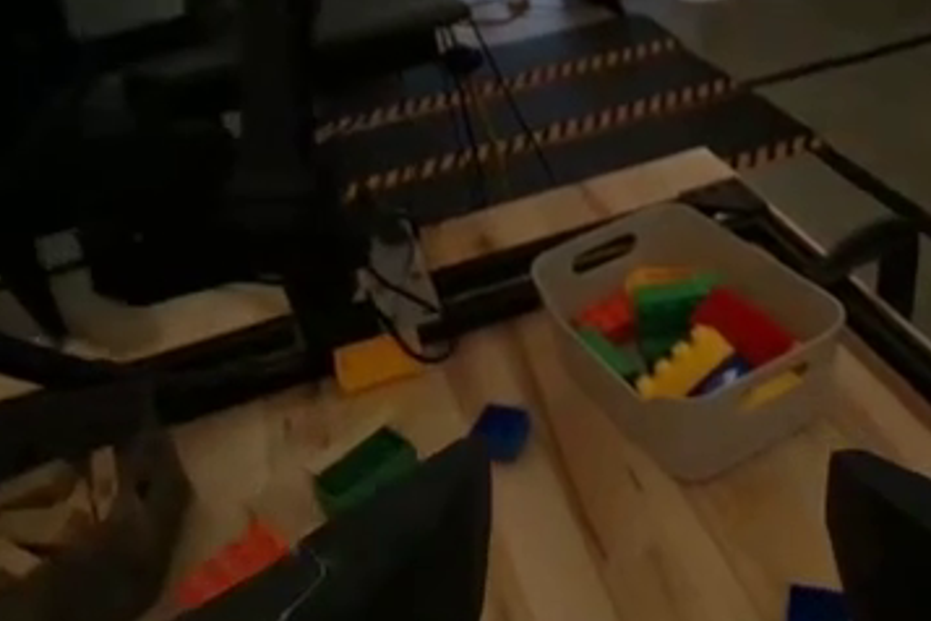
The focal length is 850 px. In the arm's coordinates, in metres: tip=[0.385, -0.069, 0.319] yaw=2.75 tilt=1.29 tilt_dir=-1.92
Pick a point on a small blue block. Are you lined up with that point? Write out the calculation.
Small blue block: at (817, 611)
Spot straight below the gripper: below the picture
Gap right in the picture ~ 0.063 m
Gap up in the picture ~ 0.183 m
Picture right, in the arm's axes = (cos(yaw), sin(yaw)) = (cos(2.75), sin(2.75)) = (-0.924, 0.382)
Picture up, in the arm's axes = (-sin(yaw), cos(yaw)) = (-0.382, -0.924)
Move = gap right * picture right + gap up * picture up = 0.063 * (-0.924, 0.382) + 0.183 * (-0.382, -0.924) = (-0.128, -0.145) m
Target = tip + move = (0.385, -0.069) + (-0.128, -0.145) = (0.257, -0.214) m
Distance to move = sqrt((-0.128)**2 + (-0.145)**2) = 0.193 m
Lined up (within 0.02 m)? 0.193 >= 0.02, so no
